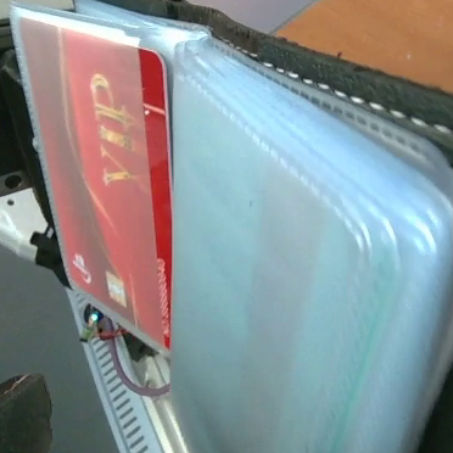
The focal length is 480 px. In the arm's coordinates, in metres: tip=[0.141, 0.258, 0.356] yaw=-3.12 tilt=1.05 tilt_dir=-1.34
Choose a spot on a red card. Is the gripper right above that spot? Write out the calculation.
Red card: pixel (105, 134)
Going straight down, the gripper lands at: (268, 401)
Gap right in the image: about -0.032 m
Gap up in the image: about 0.059 m
Image right, in the arm's axes = (cos(yaw), sin(yaw)) = (cos(-3.12), sin(-3.12)) = (-1.000, -0.022)
Image up, in the arm's axes = (-sin(yaw), cos(yaw)) = (0.022, -1.000)
Move = gap right * image right + gap up * image up = -0.032 * (-1.000, -0.022) + 0.059 * (0.022, -1.000) = (0.033, -0.058) m
Goal = tip + move = (0.141, 0.258) + (0.033, -0.058) = (0.174, 0.200) m
Length of the move = sqrt(0.033^2 + (-0.058)^2) = 0.067 m
Lined up (within 0.02 m)? 0.067 >= 0.02, so no
